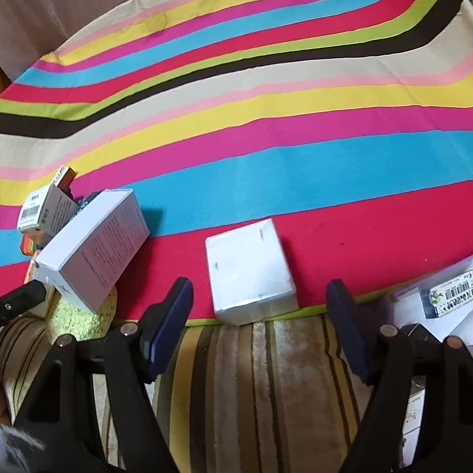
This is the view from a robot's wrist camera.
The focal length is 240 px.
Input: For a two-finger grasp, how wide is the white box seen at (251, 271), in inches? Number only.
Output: 1.7
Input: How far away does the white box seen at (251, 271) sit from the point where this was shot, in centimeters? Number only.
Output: 12.8
